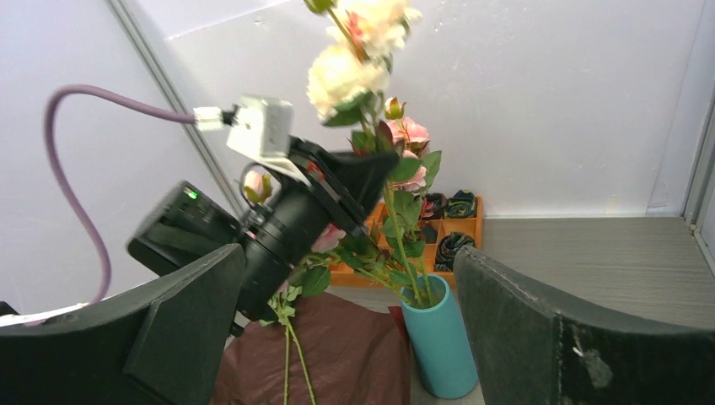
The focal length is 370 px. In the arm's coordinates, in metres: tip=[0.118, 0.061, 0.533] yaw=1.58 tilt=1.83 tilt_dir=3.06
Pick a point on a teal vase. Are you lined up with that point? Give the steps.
Teal vase: at (435, 324)
Where the gripper would land if lowered straight down: below the image
Error right in the image ≈ 0.020 m
Error up in the image ≈ 0.208 m
Image right, in the arm's axes = (cos(yaw), sin(yaw)) = (cos(1.58), sin(1.58)) = (-0.009, 1.000)
Image up, in the arm's axes = (-sin(yaw), cos(yaw)) = (-1.000, -0.009)
Move = error right · image right + error up · image up = 0.020 · (-0.009, 1.000) + 0.208 · (-1.000, -0.009) = (-0.208, 0.018) m
Goal = tip + move = (0.118, 0.061) + (-0.208, 0.018) = (-0.090, 0.079) m
Distance to move = √((-0.208)² + 0.018²) = 0.209 m
Lined up (within 0.02 m)? 0.209 ≥ 0.02, so no
